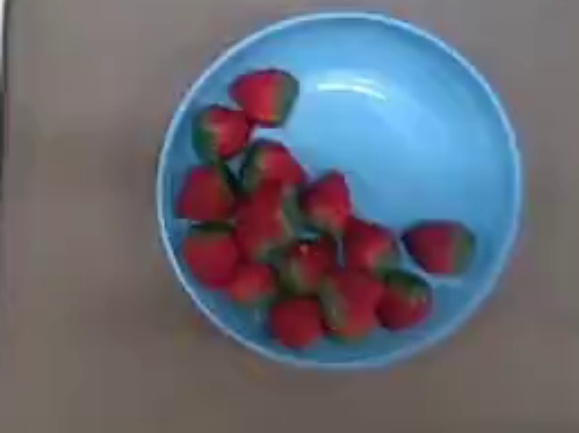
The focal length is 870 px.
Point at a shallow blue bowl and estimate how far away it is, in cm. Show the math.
Pixel: (393, 111)
Edge pixels: (159, 205), (521, 175)
Span in pixels = sqrt((521 - 159)^2 + (205 - 175)^2) = 363 px
Physical span ≈ 19.7 cm
Depth = focal length * physical span / span in pixels = 870 * 19.7 / 363 = 47.2 cm
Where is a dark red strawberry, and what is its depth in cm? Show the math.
Pixel: (269, 91)
Edge pixels: (246, 113), (288, 72)
Span in pixels = sqrt((288 - 246)^2 + (113 - 72)^2) = 59 px
Physical span ≈ 3.1 cm
Depth = focal length * physical span / span in pixels = 870 * 3.1 / 59 = 45.7 cm
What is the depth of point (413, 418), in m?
0.536
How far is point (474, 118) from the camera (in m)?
0.475
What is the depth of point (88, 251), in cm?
51.0
